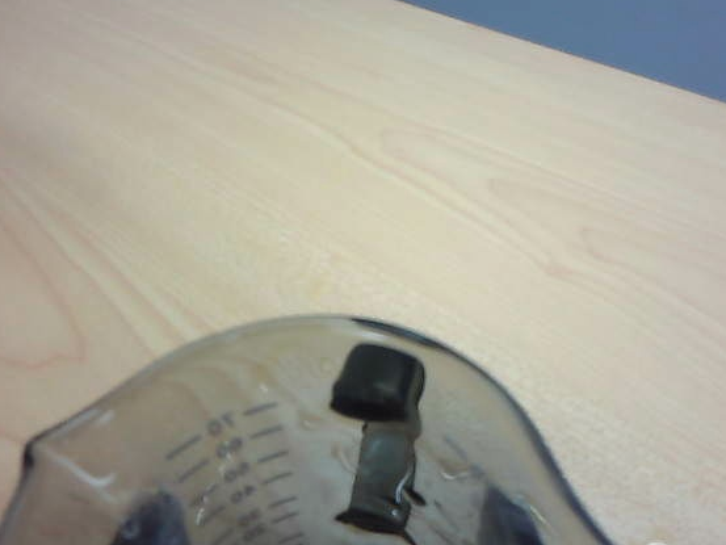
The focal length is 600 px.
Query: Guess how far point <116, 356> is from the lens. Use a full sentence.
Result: The camera depth at point <116, 356> is 0.186 m.
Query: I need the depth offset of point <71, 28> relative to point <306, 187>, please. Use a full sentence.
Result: Relative to point <306, 187>, point <71, 28> is further back by 0.131 m.
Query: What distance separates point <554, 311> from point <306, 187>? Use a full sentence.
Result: The direct distance between point <554, 311> and point <306, 187> works out to 0.120 m.
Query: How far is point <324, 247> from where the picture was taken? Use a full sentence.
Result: The z-distance from the camera to point <324, 247> is 0.233 m.
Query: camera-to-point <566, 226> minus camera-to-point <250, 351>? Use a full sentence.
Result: The range offset of point <566, 226> beyond point <250, 351> is 0.124 m.
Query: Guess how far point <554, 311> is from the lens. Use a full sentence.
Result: The estimated depth of point <554, 311> from the camera is 0.211 m.
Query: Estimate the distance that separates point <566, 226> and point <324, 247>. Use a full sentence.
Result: The direct distance between point <566, 226> and point <324, 247> works out to 0.104 m.
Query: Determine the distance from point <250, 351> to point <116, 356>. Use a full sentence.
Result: The straight-line distance between point <250, 351> and point <116, 356> is 0.077 m.
